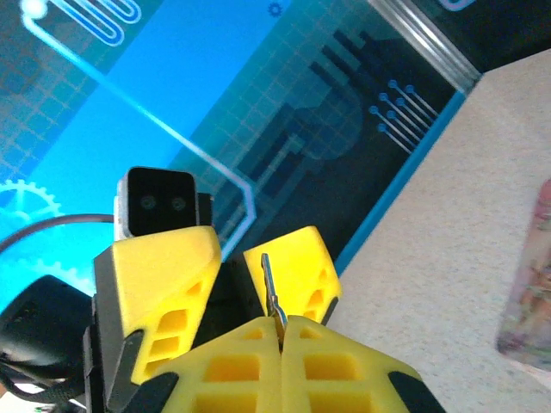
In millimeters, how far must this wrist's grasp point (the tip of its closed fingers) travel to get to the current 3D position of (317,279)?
54

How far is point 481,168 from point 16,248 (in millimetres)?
842

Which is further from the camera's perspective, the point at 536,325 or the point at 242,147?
the point at 242,147

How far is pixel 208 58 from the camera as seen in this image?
67.8 cm

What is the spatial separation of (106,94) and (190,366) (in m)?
0.706

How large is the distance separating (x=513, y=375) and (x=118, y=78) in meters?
0.747

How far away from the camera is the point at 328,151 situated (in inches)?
29.36

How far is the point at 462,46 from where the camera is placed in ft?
2.367

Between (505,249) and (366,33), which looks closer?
(505,249)

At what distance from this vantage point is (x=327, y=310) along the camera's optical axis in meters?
0.159

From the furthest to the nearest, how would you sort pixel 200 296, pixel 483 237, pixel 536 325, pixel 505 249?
1. pixel 483 237
2. pixel 505 249
3. pixel 536 325
4. pixel 200 296

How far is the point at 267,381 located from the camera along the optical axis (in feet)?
0.199

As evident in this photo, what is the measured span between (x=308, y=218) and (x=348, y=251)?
11.5 cm

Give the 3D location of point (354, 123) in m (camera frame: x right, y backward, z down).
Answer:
(0.173, -0.750, -0.193)

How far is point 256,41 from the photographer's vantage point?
0.694 meters

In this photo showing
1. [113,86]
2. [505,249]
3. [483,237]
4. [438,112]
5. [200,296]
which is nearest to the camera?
[200,296]

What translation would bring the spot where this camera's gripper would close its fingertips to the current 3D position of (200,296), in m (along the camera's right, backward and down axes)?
(-0.027, -0.018, -0.006)

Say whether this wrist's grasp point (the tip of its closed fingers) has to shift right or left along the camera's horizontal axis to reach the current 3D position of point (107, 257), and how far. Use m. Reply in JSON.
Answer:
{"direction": "left", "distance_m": 0.062}

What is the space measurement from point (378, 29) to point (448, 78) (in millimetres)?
203

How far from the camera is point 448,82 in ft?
2.571

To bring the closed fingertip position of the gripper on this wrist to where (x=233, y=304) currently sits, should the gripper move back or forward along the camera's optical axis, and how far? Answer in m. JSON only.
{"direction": "forward", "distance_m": 0.098}

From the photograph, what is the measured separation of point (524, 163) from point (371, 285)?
291 mm

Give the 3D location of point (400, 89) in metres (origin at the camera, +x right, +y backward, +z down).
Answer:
(0.282, -0.763, -0.275)

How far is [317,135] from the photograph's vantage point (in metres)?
0.737

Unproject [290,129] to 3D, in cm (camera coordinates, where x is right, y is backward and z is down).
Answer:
(3.0, -72.5, -17.3)

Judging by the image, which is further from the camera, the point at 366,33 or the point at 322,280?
the point at 366,33

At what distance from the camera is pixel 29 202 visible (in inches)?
25.04
